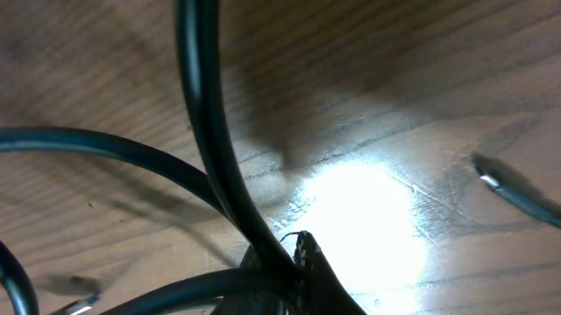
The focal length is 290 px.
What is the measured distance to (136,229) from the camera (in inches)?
5.82

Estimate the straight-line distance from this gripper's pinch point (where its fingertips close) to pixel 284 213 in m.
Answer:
0.036

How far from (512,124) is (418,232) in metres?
0.054

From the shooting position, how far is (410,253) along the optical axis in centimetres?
12.7

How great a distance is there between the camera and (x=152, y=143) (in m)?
0.125

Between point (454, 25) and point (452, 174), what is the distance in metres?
0.054

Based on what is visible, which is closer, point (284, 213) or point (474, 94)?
point (474, 94)

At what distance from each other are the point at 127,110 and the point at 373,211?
11.4 centimetres

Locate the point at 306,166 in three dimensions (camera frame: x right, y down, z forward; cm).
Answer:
(1.2, 0.4, 11.8)

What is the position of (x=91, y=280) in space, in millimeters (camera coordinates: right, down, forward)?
(-112, 75, 170)

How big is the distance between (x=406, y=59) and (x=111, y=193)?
0.144 meters

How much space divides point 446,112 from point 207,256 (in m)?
0.127

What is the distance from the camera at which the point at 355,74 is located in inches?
3.99

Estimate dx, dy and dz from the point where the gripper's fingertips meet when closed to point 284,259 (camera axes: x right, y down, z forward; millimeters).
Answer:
(2, -7, -17)

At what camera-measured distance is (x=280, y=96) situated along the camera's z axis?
10.8cm

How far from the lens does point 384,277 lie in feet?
0.442

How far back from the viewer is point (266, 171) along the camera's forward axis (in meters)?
0.122

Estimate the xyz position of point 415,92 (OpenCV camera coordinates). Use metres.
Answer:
(0.049, -0.023, 0.100)

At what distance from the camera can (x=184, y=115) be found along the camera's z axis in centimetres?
11.7

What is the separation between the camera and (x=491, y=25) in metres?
0.089

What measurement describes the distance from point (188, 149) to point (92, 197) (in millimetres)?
64

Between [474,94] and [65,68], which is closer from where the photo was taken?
[474,94]

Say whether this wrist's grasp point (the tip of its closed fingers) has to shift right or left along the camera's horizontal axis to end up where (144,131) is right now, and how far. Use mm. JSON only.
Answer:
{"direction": "left", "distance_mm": 58}

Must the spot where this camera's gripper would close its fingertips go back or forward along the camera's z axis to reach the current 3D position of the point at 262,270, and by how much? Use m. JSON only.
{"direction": "back", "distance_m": 0.023}
